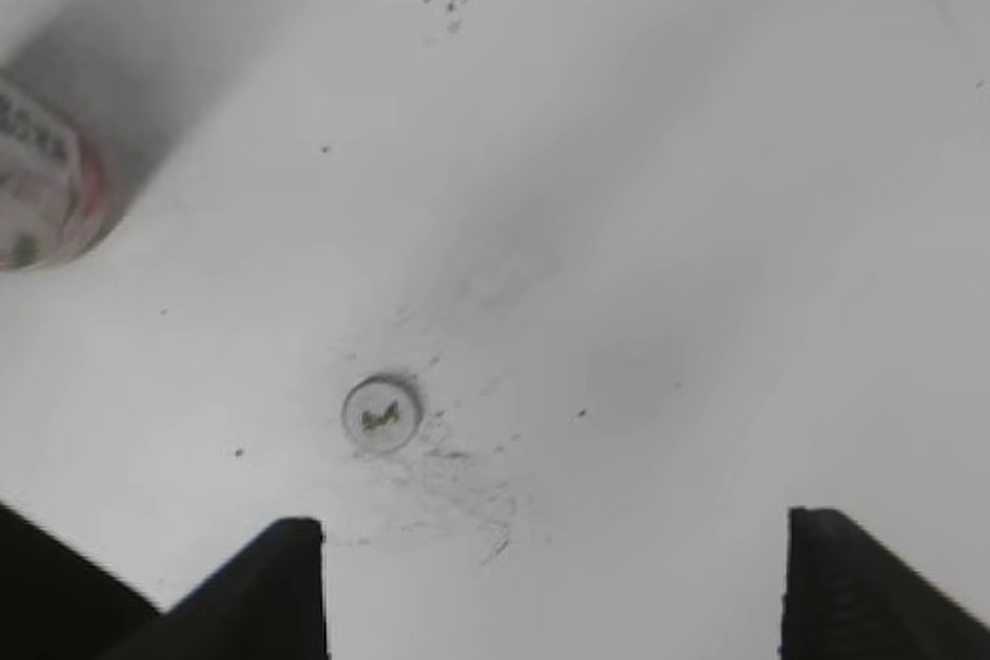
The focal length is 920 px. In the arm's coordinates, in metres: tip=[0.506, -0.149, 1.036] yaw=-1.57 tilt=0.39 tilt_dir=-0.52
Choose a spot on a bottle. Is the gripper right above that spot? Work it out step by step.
Bottle: pixel (36, 198)
Spot straight below the gripper: (426, 397)
Offset right in the image ≈ -0.119 m
Offset up in the image ≈ 0.069 m
Image right, in the arm's axes = (cos(yaw), sin(yaw)) = (cos(-1.57), sin(-1.57)) = (0.001, -1.000)
Image up, in the arm's axes = (-sin(yaw), cos(yaw)) = (1.000, 0.001)
Move = offset right × image right + offset up × image up = -0.119 × (0.001, -1.000) + 0.069 × (1.000, 0.001) = (0.069, 0.119) m
Goal = tip + move = (0.506, -0.149) + (0.069, 0.119) = (0.575, -0.030) m
Length of the move = √(0.069² + 0.119²) = 0.138 m
Lined up (within 0.02 m)? 0.138 ≥ 0.02, so no
